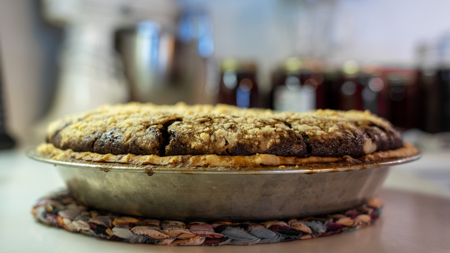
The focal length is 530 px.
direct distance the metal pie pan at [220, 188]–the pie at [222, 137] = 31 mm.
the braided fabric trivet at [196, 230] ↔ the spot at pixel [309, 182] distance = 76 mm.
depth at the metal pie pan = 320 mm.
